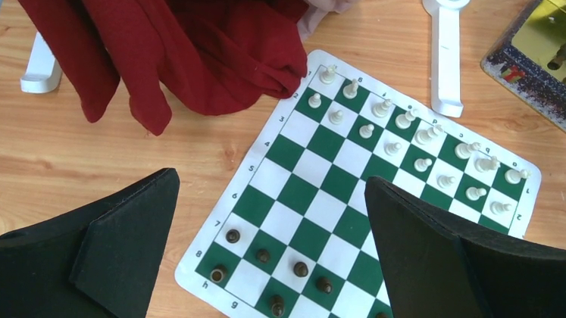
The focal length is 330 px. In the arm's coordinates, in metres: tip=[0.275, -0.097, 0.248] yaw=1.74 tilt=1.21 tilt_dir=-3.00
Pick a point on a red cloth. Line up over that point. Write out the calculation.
Red cloth: pixel (200, 35)
Going straight down, the gripper lands at: (257, 224)
Gap right in the image ≈ -0.079 m
Gap up in the image ≈ 0.218 m
Image right, in the arm's axes = (cos(yaw), sin(yaw)) = (cos(1.74), sin(1.74)) = (-0.168, 0.986)
Image up, in the arm's axes = (-sin(yaw), cos(yaw)) = (-0.986, -0.168)
Move = gap right · image right + gap up · image up = -0.079 · (-0.168, 0.986) + 0.218 · (-0.986, -0.168) = (-0.202, -0.115) m
New position = tip + move = (0.275, -0.097) + (-0.202, -0.115) = (0.073, -0.212) m
Length of the move = √((-0.202)² + (-0.115)²) = 0.232 m
Already lined up (within 0.02 m)? 0.232 ≥ 0.02, so no
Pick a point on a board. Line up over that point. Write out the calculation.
Board: pixel (291, 207)
Going straight down, the gripper lands at: (257, 224)
Gap right in the image ≈ 0.038 m
Gap up in the image ≈ 0.019 m
Image right, in the arm's axes = (cos(yaw), sin(yaw)) = (cos(1.74), sin(1.74)) = (-0.168, 0.986)
Image up, in the arm's axes = (-sin(yaw), cos(yaw)) = (-0.986, -0.168)
Move = gap right · image right + gap up · image up = 0.038 · (-0.168, 0.986) + 0.019 · (-0.986, -0.168) = (-0.025, 0.034) m
New position = tip + move = (0.275, -0.097) + (-0.025, 0.034) = (0.250, -0.063) m
Length of the move = √((-0.025)² + 0.034²) = 0.042 m
Already lined up (within 0.02 m)? 0.042 ≥ 0.02, so no
